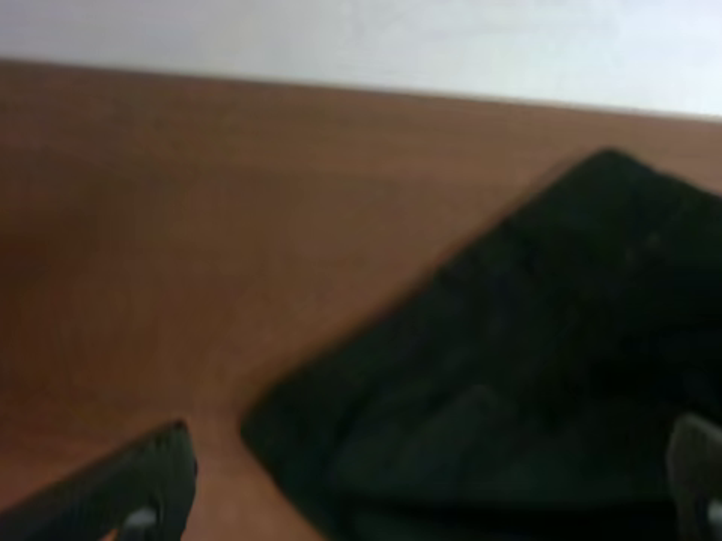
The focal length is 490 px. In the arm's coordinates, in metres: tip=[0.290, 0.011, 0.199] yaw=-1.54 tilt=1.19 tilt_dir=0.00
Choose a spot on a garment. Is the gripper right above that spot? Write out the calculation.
Garment: at (599, 346)
Spot straight below the gripper: below the picture
Gap right in the picture ≈ 0.142 m
Gap up in the picture ≈ 0.169 m
Picture right, in the arm's axes = (cos(yaw), sin(yaw)) = (cos(-1.54), sin(-1.54)) = (0.031, -1.000)
Picture up, in the arm's axes = (-sin(yaw), cos(yaw)) = (1.000, 0.031)
Move = gap right × picture right + gap up × picture up = 0.142 × (0.031, -1.000) + 0.169 × (1.000, 0.031) = (0.173, -0.137) m
Goal = tip + move = (0.290, 0.011) + (0.173, -0.137) = (0.463, -0.126) m
Distance to move = √(0.173² + (-0.137)²) = 0.221 m
Lined up (within 0.02 m)? 0.221 ≥ 0.02, so no
